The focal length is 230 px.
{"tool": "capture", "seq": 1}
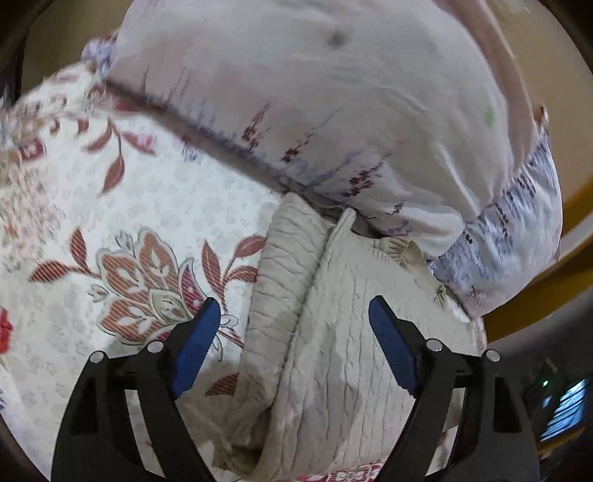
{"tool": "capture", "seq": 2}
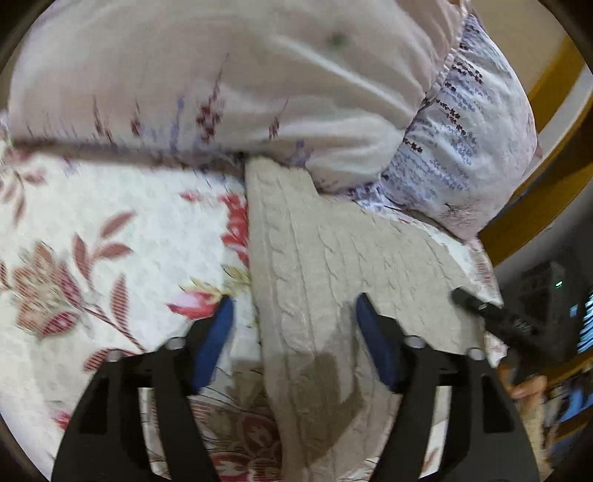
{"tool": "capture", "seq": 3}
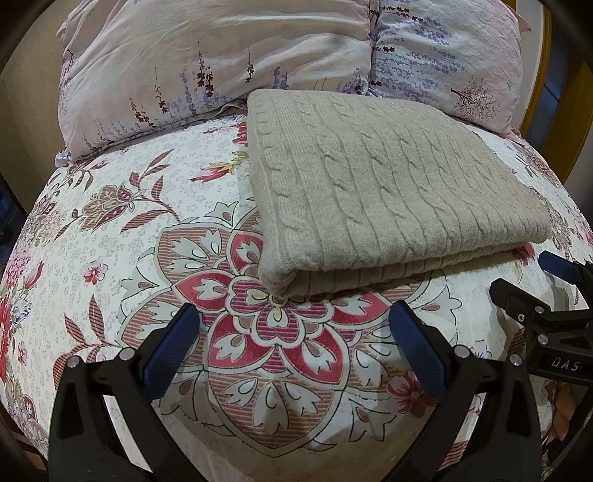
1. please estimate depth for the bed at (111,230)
14.5 cm
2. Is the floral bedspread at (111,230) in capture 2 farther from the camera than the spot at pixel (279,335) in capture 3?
Yes
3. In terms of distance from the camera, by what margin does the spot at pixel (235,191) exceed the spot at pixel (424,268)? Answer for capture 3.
5.3 cm
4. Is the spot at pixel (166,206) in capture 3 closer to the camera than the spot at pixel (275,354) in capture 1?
No
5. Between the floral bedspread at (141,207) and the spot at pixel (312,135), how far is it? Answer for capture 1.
13.3 cm
